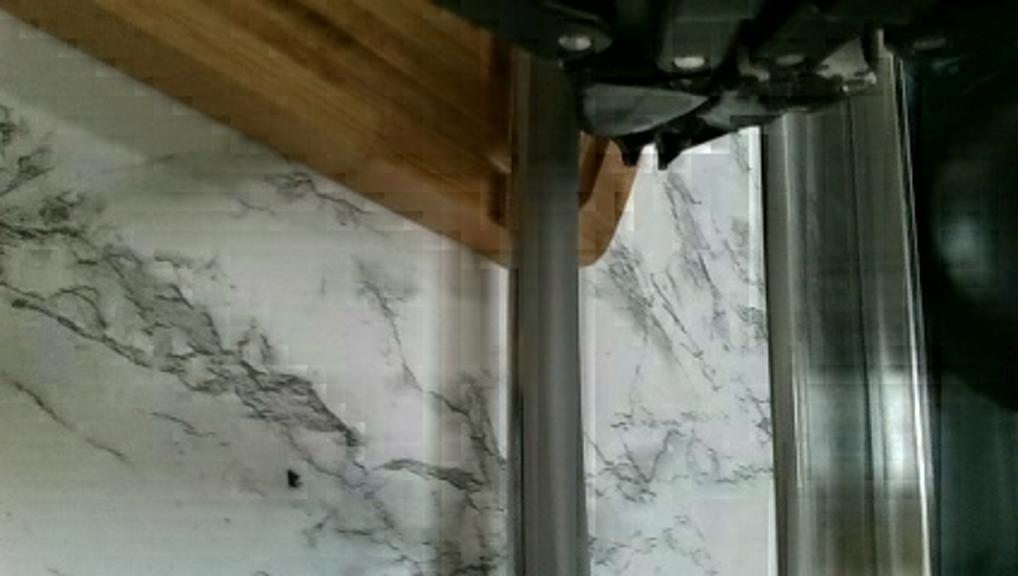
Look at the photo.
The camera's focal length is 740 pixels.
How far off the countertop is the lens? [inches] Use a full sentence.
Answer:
The camera is 6.3 in above the countertop.
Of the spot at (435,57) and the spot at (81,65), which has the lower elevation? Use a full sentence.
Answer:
The one that's lower is the spot at (81,65).
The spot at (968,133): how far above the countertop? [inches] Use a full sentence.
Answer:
Relative to the countertop, the height of the spot at (968,133) is 2.9 in.
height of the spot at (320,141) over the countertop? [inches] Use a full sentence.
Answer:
Relative to the countertop, the height of the spot at (320,141) is 0.6 in.
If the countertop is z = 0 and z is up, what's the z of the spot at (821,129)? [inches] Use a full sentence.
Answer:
The spot at (821,129) is 0.9 in above the countertop.
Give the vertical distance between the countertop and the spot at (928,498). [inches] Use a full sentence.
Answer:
Measured up from the countertop, the spot at (928,498) is at 2.0 in.
